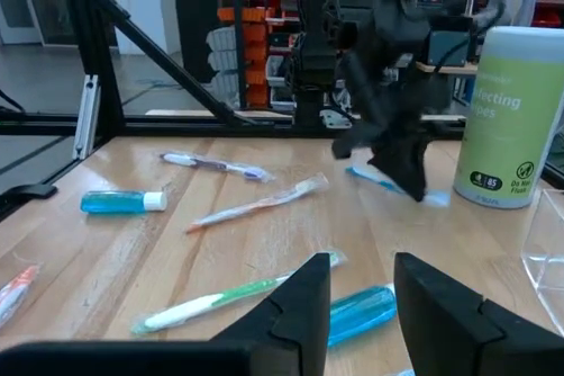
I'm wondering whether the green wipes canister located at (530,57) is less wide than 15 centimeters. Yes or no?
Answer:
yes
